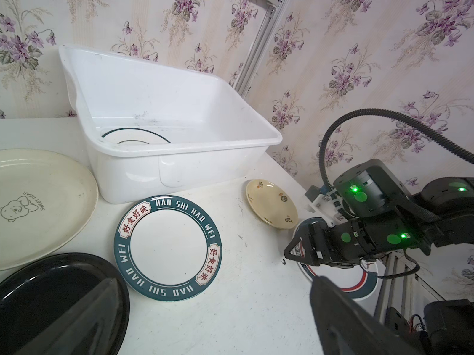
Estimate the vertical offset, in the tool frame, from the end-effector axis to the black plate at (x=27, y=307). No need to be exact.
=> 14 cm down
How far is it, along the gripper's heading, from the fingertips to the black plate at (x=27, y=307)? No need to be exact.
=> ~8 cm
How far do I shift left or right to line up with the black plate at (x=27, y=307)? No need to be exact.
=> 21 cm left
